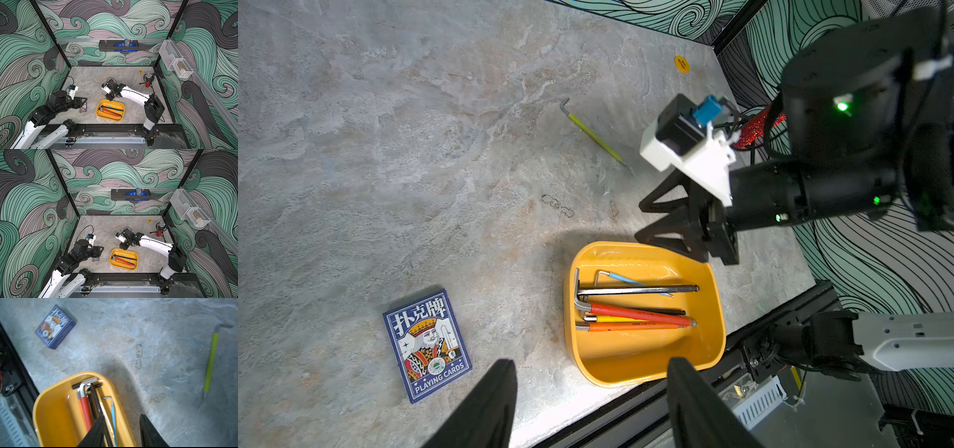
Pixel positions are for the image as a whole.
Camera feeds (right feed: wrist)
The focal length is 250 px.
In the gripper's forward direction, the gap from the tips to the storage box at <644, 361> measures 17.7 centimetres.
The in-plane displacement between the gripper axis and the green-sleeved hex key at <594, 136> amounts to 0.6 centimetres to the right and 2.0 centimetres up.
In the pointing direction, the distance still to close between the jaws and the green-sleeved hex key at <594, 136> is 42.7 centimetres.
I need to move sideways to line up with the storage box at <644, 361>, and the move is 7.6 centimetres to the right.
